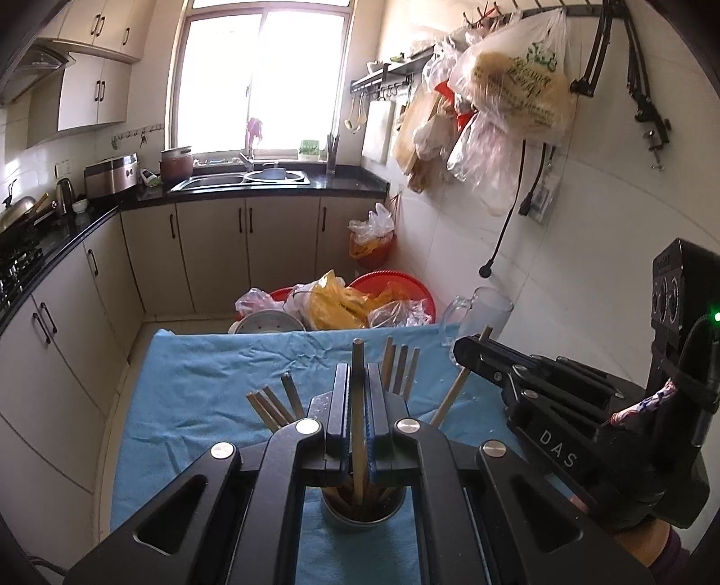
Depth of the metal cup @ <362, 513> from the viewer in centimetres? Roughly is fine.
21
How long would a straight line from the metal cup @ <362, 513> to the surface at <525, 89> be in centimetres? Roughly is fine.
66
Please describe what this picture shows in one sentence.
The picture shows a kitchen in which black grippers are positioned over a table with a blue cover, where a round container holds several sticks, with cabinets, a sink and a bright window in the background.
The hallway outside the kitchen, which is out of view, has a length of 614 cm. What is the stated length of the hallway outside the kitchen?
The stated length of the hallway is 614 cm.
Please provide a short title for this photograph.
Grippers at Work in a Kitchen
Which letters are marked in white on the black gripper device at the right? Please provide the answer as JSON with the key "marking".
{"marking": "DAS"}
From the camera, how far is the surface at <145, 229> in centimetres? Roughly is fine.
108
